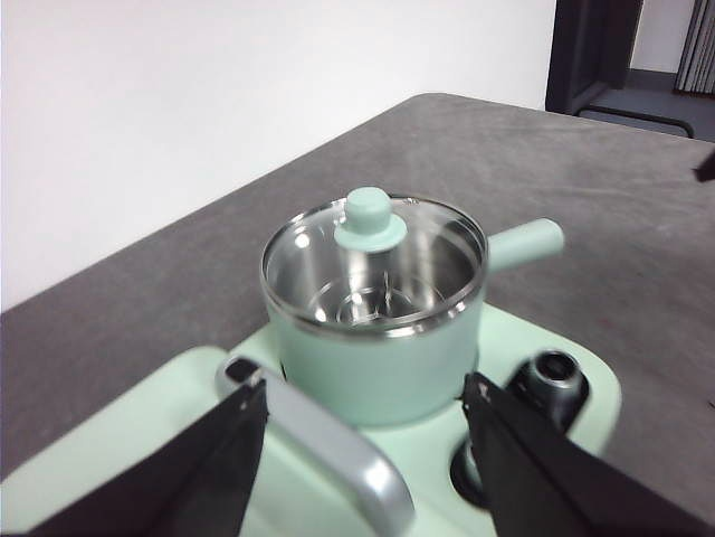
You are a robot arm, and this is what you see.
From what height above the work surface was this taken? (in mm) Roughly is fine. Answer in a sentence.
It's 352 millimetres up.

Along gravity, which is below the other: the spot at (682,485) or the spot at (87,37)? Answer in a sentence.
The spot at (682,485) is lower.

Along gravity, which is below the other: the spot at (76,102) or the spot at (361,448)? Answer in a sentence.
The spot at (361,448) is lower.

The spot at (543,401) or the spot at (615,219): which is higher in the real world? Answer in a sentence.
The spot at (543,401) is higher.

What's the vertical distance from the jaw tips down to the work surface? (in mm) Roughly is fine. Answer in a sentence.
The tips are 254 millimetres up.

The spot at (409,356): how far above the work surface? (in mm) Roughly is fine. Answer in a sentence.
It's 123 millimetres up.

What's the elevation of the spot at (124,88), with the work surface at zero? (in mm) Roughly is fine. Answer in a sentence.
It's 179 millimetres up.

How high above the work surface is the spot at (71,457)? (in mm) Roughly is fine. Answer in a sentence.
It's 85 millimetres up.

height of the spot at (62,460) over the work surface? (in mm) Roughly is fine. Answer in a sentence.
It's 85 millimetres up.

